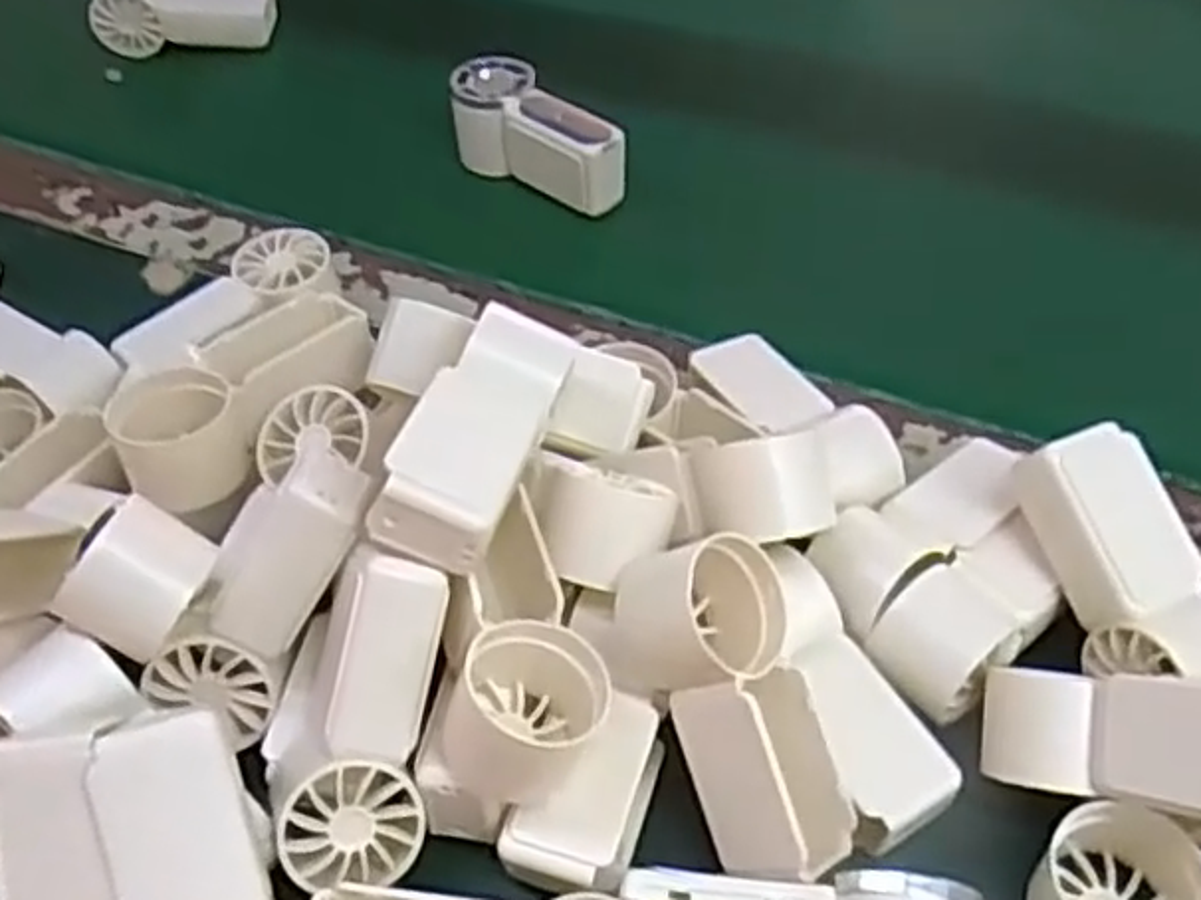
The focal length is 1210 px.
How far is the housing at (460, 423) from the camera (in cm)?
34.9
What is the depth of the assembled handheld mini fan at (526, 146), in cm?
58.3
